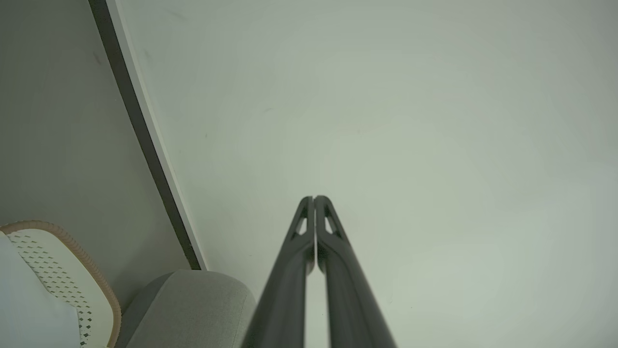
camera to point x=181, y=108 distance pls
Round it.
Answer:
24 inches
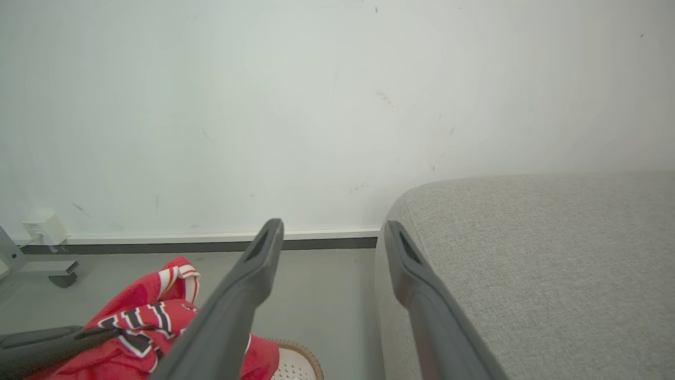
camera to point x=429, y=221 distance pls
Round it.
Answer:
13 inches
